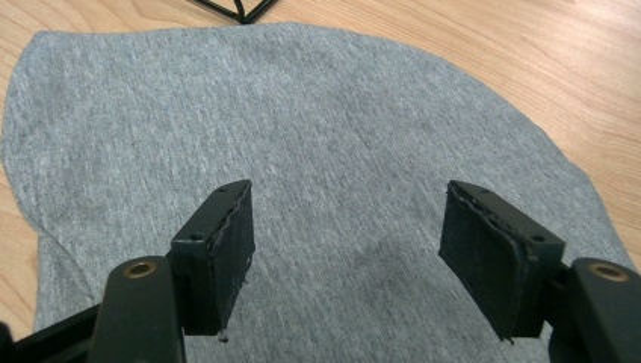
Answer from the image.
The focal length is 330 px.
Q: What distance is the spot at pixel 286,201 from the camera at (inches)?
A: Approx. 5.1 inches.
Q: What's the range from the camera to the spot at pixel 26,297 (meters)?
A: Approx. 0.110 meters.
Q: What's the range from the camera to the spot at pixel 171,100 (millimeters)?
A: Approx. 144 millimeters.
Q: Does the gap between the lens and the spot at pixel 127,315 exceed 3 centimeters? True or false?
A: True.
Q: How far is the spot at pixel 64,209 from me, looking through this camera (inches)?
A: Approx. 4.6 inches.
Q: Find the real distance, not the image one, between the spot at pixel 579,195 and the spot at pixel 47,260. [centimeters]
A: Approx. 20.9 centimeters.
